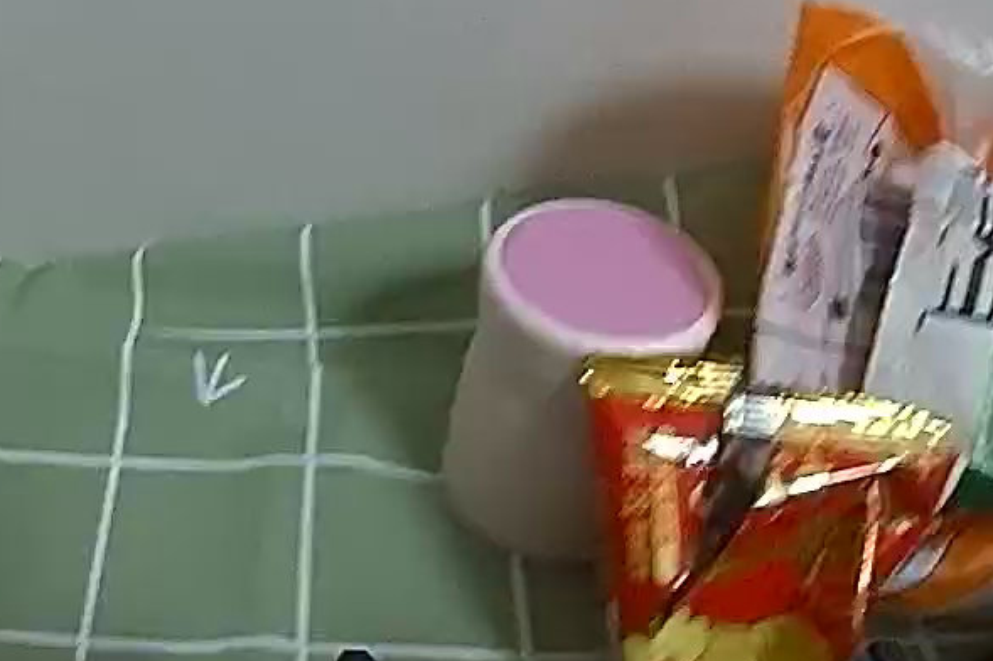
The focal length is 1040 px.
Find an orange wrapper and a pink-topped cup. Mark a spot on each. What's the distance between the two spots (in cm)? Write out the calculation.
Orange wrapper: at (739, 623), depth ≈ 18.7 cm
Pink-topped cup: at (580, 279), depth ≈ 20.5 cm
Gap in the image plane ≈ 7.2 cm
Depth gap = 20.5 − 18.7 = 1.8 cm
Total distance = √(gap in the image plane² + depth gap²) = √(7.2² + 1.8²) = 7.4 cm
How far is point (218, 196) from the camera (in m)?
0.254
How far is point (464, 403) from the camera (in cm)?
22.4
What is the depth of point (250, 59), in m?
0.228
